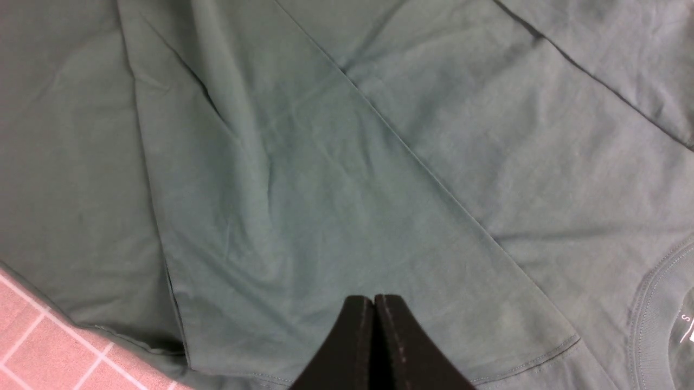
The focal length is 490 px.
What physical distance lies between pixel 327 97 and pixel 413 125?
0.067 m

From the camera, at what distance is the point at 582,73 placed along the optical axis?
1.222 feet

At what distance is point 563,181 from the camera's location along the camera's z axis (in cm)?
35.2

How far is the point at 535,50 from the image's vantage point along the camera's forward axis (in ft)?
1.231

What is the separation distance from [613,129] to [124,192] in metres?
0.352

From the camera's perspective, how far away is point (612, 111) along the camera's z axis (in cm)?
36.6

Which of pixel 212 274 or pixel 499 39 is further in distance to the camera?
pixel 499 39

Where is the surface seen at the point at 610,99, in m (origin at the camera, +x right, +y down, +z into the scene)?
(0.188, -0.078, 0.368)

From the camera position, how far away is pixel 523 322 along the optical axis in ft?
1.066

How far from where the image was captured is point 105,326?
12.42 inches

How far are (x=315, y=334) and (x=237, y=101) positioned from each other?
6.89 inches

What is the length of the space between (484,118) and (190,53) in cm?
22.3

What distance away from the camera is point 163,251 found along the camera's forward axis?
0.325m

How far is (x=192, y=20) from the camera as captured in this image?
1.229 feet

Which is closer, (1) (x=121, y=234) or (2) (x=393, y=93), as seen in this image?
(1) (x=121, y=234)

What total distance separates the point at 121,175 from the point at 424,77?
0.749 feet

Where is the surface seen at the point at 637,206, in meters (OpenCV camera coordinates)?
(0.198, 0.001, 0.349)

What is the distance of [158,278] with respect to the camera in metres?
0.324

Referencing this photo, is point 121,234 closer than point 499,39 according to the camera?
Yes

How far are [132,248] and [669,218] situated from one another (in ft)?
1.215

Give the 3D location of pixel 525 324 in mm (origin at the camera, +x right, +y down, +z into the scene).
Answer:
(111, 80, 325)
